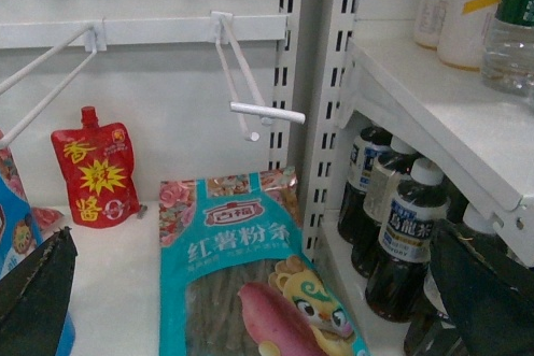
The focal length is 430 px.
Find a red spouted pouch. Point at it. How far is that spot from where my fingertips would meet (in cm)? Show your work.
Where the fingertips would meet: at (249, 249), depth ≈ 10.0 cm
Red spouted pouch: at (95, 154), depth ≈ 55.8 cm
Ahead = object depth − fingertip depth = 55.8 − 10.0 = 45.8 cm
Right of the fingertips ≈ -15.8 cm
Down from the fingertips ≈ -2.0 cm
Total distance = √(ahead² + right² + down²) = √(45.8² + (-15.8)² + (-2.0)²) = 48.5 cm
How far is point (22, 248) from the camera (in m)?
0.388
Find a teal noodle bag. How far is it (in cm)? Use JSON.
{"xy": [255, 326], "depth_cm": 40.5}
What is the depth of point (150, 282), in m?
0.516
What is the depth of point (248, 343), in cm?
39.4
